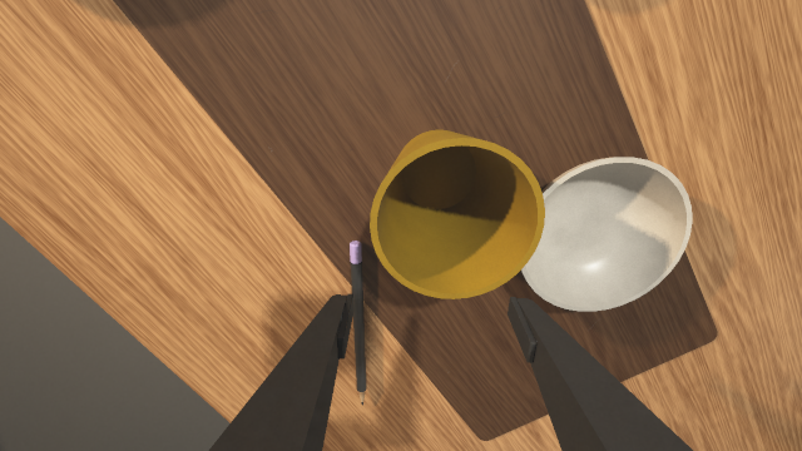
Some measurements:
[request] To get the tool pointing straight at the pen, which way do I go and by how much, in cm?
[reply] left 3.9 / down 9.7
[request] remaining TCP advance to the bowl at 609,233, in cm? Number only.
[reply] 13.1
[request] Which direction and how far sideways to align the fingertips with the bowl, in cm?
[reply] right 12.5
[request] what's the side-to-side gap from the fingers to the cup
[cm]
[reply] right 2.3
[request] how far ahead along the gripper direction is the cup
[cm] Number only.
[reply] 11.6
[request] alignment move for the point at 341,40, in cm?
[reply] left 4.1 / up 7.7
[request] Is the point at 161,352 right of the gripper or left of it?
[reply] left
